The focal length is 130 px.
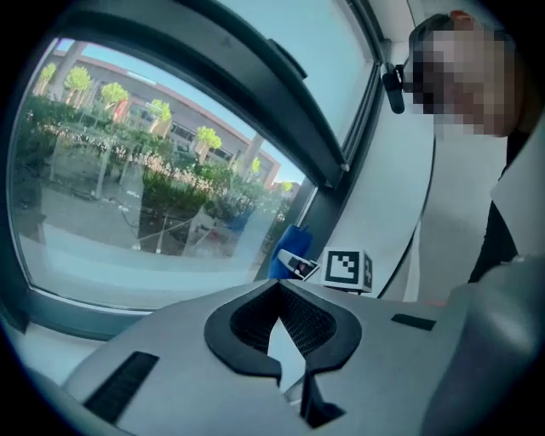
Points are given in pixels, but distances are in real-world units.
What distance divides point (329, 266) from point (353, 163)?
1.329ft

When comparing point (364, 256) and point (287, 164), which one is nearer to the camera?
point (364, 256)

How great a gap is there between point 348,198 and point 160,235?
1.911 feet

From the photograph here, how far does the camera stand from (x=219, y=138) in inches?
9.60

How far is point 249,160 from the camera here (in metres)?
0.314

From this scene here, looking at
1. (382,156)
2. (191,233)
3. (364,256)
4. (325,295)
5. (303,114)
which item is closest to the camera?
(325,295)

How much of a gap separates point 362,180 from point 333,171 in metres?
0.137

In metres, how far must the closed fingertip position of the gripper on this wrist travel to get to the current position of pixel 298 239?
0.187

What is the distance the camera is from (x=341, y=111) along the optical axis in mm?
366

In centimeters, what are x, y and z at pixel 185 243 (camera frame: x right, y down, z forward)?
(-23.5, 7.1, 29.4)

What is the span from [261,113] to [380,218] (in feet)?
1.460

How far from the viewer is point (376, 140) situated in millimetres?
391

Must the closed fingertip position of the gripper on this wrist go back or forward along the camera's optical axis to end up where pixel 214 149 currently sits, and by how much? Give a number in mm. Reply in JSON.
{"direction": "forward", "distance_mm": 141}

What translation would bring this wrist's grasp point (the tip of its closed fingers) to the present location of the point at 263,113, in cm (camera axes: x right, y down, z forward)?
(-3.1, -25.6, 10.5)

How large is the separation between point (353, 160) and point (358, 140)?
7.9 centimetres

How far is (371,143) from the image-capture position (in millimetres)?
403

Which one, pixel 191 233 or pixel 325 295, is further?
pixel 191 233

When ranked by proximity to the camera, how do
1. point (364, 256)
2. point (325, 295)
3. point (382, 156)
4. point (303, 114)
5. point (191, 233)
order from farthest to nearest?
point (382, 156)
point (191, 233)
point (303, 114)
point (364, 256)
point (325, 295)

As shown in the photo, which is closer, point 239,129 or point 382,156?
point 239,129

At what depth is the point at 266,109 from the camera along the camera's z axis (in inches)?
7.86

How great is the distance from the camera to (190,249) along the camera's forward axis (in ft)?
1.018

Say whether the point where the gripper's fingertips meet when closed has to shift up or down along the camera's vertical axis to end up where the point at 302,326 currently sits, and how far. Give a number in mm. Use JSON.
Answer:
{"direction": "down", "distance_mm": 24}

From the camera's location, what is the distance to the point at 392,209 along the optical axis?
0.327 m

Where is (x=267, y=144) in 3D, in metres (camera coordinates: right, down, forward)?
(-0.019, -0.189, 0.312)

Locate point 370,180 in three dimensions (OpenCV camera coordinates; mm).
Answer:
(341, -127, 393)

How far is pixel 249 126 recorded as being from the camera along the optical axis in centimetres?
26.2

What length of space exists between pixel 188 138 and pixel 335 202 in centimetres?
46.6
